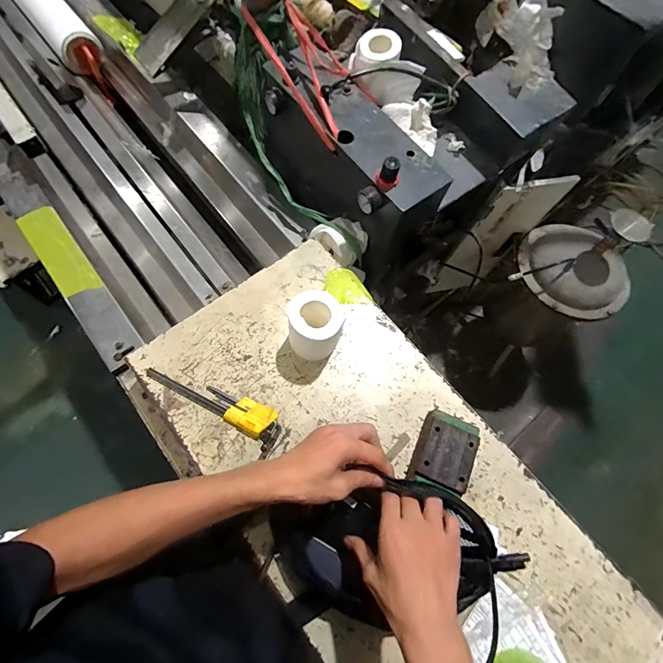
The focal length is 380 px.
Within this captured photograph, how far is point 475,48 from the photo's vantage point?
80.0cm

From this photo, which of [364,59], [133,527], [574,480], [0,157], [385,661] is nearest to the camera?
[133,527]

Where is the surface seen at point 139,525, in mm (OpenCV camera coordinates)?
(-169, 171, 328)

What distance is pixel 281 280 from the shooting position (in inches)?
26.14

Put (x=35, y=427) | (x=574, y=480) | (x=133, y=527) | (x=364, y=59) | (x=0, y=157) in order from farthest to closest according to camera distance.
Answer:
(x=574, y=480) > (x=35, y=427) > (x=0, y=157) > (x=364, y=59) > (x=133, y=527)

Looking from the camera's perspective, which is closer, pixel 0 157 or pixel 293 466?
pixel 293 466

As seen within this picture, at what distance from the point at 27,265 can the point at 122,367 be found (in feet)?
3.275

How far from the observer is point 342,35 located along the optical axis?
79.4 centimetres

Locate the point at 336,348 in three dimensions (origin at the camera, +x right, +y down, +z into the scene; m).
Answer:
(0.008, 0.028, 0.624)

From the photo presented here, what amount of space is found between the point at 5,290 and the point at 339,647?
5.606 feet

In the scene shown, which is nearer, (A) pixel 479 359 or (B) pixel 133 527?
(B) pixel 133 527

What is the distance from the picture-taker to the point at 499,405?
149.2 cm

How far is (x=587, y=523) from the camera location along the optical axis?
4.840 ft

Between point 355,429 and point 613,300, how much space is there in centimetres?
105.6

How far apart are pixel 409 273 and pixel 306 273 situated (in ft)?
1.760

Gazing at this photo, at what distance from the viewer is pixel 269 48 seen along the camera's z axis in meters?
0.641

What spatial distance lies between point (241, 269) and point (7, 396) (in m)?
1.219

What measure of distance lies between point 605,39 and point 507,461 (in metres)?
1.002

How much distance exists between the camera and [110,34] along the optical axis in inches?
36.33

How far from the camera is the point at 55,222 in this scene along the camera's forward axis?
717 millimetres

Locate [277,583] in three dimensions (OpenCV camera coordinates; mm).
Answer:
(-72, 329, 498)

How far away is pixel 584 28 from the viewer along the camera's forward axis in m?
0.917

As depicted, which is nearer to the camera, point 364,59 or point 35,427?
point 364,59
